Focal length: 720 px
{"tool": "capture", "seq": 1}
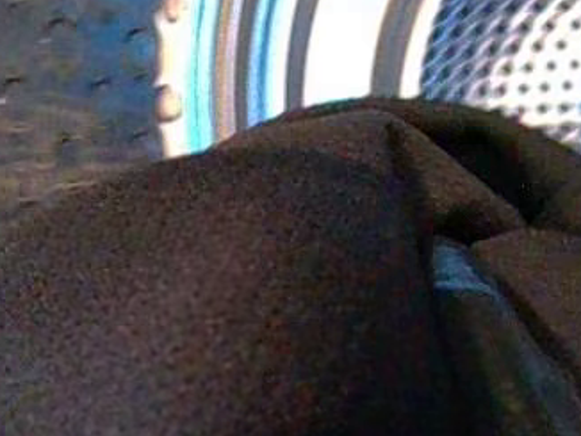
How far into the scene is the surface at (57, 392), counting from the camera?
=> 0.063 m
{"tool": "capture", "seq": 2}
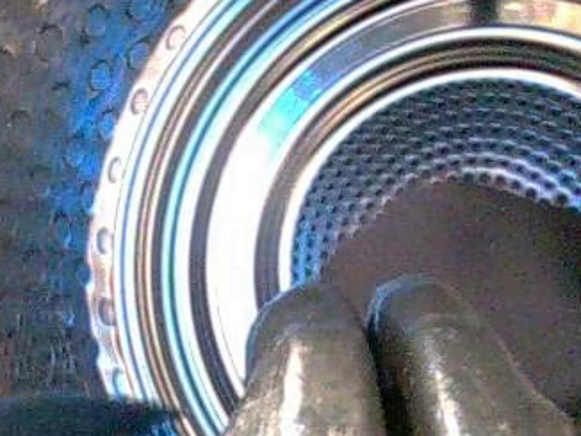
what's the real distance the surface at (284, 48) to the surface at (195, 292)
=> 0.209 m
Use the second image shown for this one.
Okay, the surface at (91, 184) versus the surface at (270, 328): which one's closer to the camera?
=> The surface at (270, 328)
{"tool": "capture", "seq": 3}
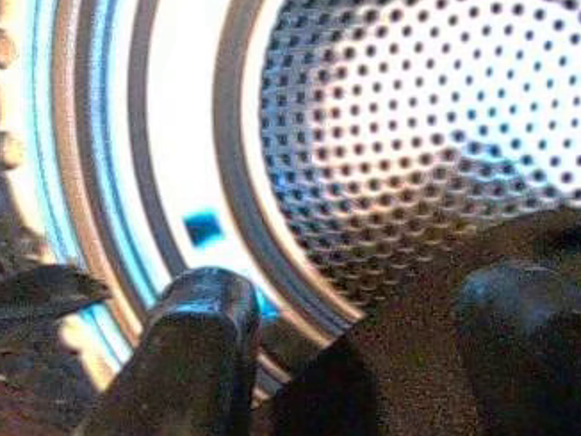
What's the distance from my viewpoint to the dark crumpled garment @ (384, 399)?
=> 0.118 m
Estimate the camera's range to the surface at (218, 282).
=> 0.090 m
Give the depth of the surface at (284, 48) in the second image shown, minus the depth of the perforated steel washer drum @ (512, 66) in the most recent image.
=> 0.104 m
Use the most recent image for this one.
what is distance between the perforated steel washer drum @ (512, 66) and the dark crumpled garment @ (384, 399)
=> 0.410 m
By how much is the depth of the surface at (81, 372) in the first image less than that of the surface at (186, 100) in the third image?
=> 0.442 m
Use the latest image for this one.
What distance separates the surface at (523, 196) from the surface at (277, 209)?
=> 0.169 m
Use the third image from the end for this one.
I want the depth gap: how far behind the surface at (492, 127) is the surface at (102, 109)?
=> 0.287 m
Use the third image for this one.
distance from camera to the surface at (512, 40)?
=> 0.483 m
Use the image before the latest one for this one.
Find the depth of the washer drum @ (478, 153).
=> 0.572 m
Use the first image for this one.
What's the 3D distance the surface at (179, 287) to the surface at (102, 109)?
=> 0.368 m
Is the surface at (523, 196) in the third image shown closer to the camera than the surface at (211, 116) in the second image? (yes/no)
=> Yes
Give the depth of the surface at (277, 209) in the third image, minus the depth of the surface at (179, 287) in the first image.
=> 0.467 m
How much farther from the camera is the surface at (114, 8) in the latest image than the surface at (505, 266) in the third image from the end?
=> 0.375 m
